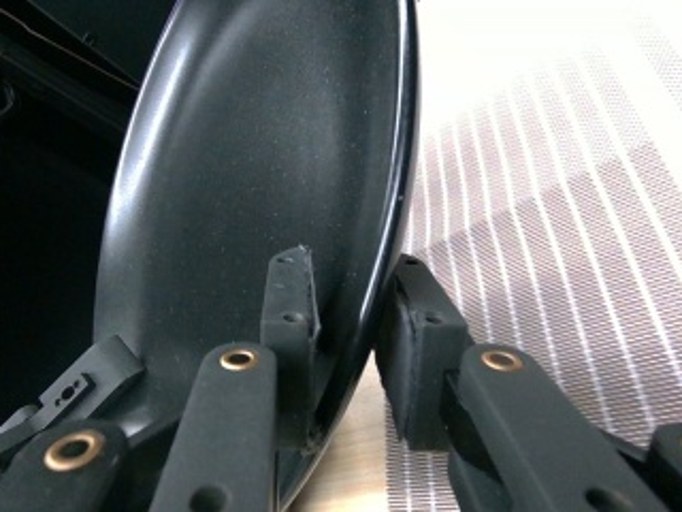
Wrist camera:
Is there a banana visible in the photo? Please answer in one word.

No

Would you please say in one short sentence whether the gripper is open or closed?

The gripper is closed around the rim of a dark object.

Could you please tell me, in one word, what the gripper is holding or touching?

Plate

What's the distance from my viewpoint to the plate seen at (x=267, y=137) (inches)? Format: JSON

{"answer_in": 7.1}

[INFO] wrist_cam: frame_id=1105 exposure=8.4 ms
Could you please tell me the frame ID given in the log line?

The frame ID is 1105.

